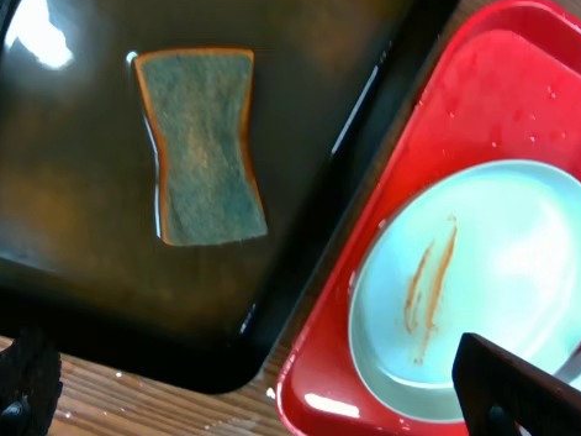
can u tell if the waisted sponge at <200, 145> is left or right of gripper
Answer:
left
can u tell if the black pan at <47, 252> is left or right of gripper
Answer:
left
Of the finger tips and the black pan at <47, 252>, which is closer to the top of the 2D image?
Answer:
the black pan at <47, 252>
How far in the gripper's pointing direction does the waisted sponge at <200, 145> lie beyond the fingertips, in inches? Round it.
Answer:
4 inches
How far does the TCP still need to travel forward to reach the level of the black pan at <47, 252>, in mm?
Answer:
116 millimeters
